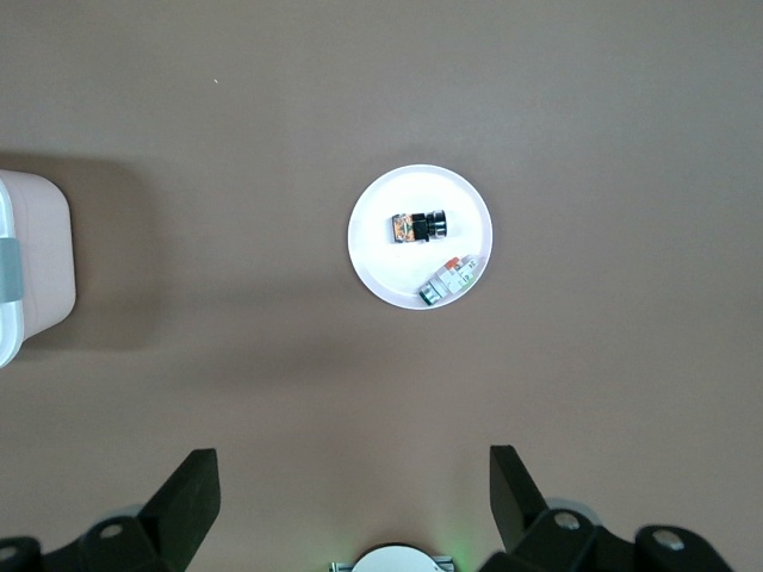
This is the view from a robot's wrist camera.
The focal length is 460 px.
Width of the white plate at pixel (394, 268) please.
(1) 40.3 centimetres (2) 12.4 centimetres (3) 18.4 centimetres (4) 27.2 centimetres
3
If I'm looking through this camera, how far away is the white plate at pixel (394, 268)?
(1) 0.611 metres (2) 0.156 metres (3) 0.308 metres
1
